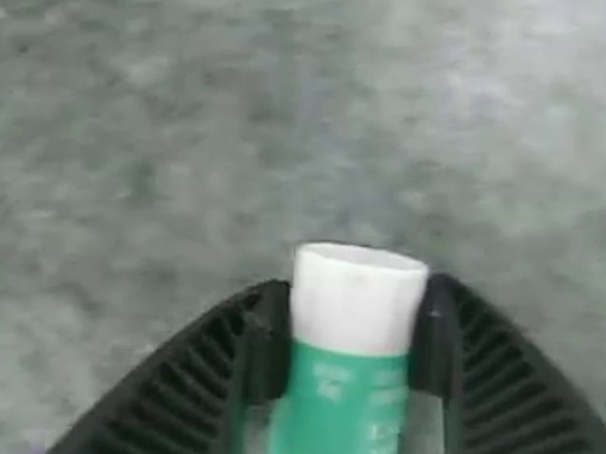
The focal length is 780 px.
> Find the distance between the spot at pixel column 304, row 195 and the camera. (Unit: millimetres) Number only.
130
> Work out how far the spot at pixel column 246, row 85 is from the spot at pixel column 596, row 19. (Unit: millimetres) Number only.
58
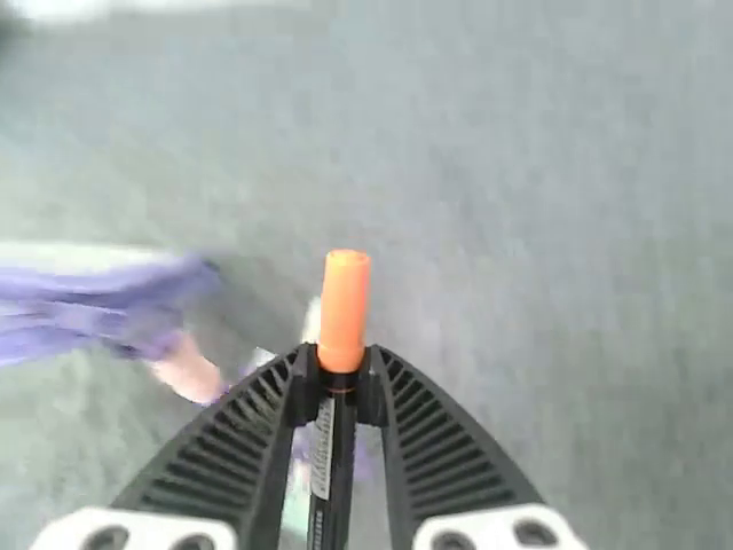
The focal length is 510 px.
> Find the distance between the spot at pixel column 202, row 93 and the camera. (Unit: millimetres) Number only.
430
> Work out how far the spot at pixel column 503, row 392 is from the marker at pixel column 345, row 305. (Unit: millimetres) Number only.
172
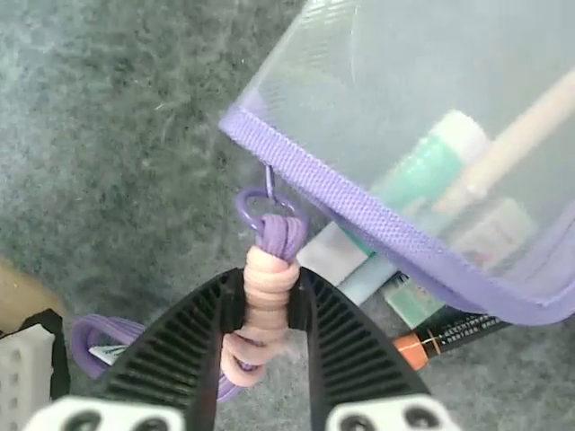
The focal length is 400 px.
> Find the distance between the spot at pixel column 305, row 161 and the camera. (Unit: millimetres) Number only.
138
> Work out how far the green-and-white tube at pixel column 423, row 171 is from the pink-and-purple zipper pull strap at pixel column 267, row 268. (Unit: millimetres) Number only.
72
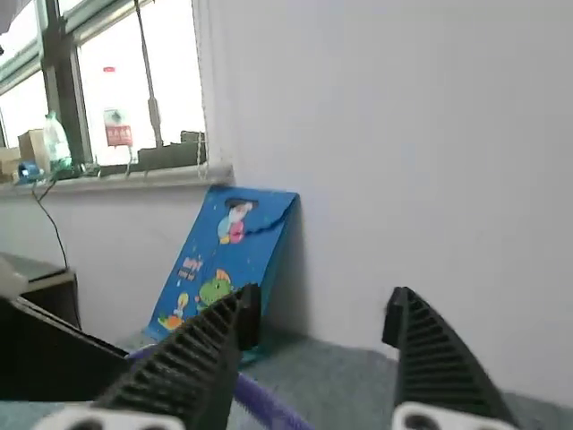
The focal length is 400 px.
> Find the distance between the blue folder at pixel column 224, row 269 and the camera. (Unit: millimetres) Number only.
582
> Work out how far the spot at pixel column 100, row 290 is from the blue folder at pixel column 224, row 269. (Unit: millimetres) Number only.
627
